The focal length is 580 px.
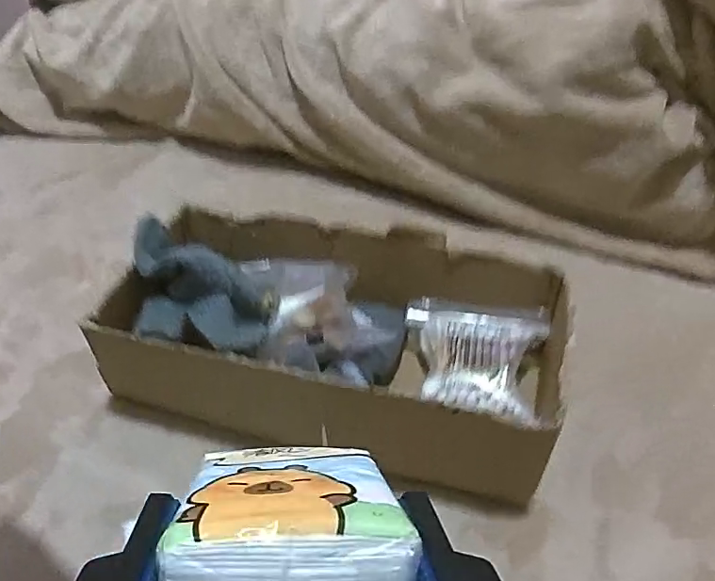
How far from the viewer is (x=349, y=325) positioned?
12.18 inches

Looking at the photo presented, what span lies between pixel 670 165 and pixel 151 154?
1.642 feet

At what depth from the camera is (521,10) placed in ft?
1.40

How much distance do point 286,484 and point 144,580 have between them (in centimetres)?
3.9

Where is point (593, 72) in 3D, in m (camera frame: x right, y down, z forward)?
(0.181, -0.167, 0.395)

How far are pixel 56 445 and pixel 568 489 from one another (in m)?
0.30

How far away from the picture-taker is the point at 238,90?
1.706 feet

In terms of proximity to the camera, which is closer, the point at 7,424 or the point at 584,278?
the point at 7,424

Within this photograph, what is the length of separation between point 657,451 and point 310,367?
215 mm

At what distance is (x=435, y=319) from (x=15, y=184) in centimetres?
48.8

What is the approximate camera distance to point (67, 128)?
2.074 feet

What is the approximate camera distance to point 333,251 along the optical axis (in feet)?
1.19

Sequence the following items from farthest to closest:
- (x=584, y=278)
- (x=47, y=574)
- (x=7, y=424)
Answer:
(x=584, y=278) → (x=7, y=424) → (x=47, y=574)

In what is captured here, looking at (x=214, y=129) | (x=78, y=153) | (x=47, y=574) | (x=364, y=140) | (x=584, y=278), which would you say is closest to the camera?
(x=47, y=574)

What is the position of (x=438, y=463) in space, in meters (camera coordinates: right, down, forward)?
(0.041, 0.083, 0.271)

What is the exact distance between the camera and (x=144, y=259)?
1.069 ft

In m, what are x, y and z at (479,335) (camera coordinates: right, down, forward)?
(0.068, 0.024, 0.317)

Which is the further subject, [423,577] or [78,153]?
[78,153]

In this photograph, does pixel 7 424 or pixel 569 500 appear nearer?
pixel 569 500

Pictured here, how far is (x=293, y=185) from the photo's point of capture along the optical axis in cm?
52.4

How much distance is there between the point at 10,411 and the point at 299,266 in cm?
20.9

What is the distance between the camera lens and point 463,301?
0.35 m

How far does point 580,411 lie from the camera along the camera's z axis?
0.33 meters
